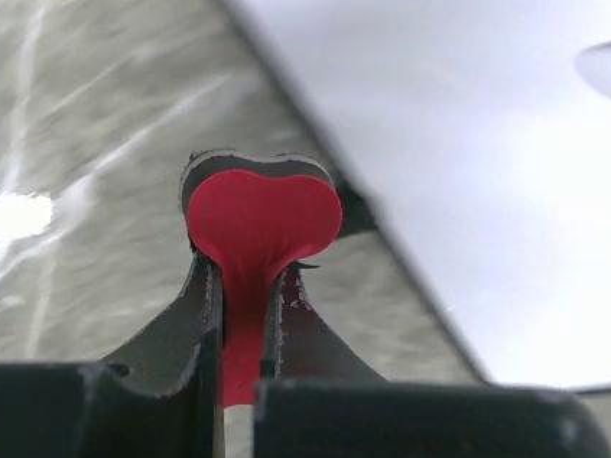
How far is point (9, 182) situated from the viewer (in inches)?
8.96

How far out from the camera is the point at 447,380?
33.7 centimetres

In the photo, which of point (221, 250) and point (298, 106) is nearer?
point (221, 250)

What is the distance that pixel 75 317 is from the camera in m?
0.257

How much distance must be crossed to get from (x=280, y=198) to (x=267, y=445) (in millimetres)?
97

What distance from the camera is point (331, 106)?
22.2 cm

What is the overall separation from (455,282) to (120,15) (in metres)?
0.189

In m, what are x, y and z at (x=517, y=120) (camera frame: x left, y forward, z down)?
(-0.078, 0.208, -0.040)

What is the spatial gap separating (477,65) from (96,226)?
16.9cm

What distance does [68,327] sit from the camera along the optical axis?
0.844 ft

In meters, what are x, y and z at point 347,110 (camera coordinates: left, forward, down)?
(-0.016, 0.222, -0.047)

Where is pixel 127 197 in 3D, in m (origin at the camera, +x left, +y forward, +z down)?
(0.078, 0.245, -0.014)

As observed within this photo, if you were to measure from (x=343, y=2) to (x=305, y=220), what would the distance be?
4.03 inches

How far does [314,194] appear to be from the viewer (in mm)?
128

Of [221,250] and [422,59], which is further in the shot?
[422,59]

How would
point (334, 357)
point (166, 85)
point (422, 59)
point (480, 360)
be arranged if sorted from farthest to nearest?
point (480, 360)
point (166, 85)
point (422, 59)
point (334, 357)

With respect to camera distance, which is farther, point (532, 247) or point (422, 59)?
point (532, 247)

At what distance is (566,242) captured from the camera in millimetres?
240

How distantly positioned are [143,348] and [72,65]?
17.4 cm

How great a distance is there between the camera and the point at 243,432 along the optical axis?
0.149ft

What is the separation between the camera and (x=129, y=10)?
0.718 feet

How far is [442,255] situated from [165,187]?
0.129m

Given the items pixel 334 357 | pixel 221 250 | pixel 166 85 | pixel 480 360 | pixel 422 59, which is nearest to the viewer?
pixel 334 357
